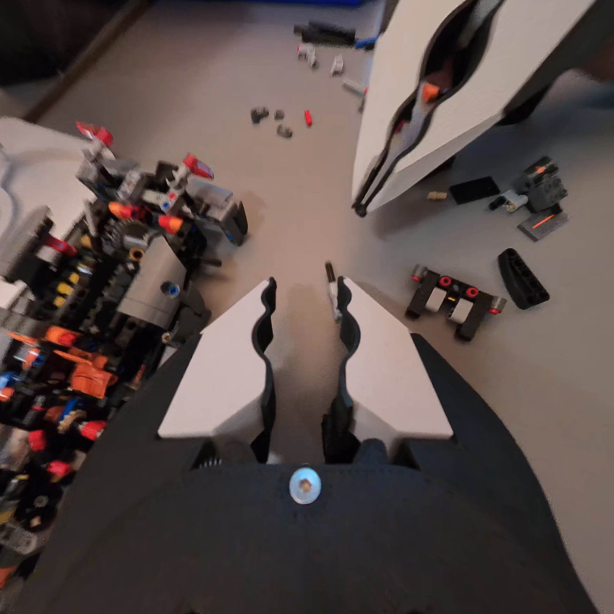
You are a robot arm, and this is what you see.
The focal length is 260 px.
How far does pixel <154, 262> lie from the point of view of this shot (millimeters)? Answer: 138 millimeters
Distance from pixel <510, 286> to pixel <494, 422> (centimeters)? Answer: 13.8 centimeters
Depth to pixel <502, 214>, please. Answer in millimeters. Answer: 187 millimeters
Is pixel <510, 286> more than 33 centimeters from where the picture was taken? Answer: no
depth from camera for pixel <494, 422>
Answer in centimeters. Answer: 6.4 centimeters
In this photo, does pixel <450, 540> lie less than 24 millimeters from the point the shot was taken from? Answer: no
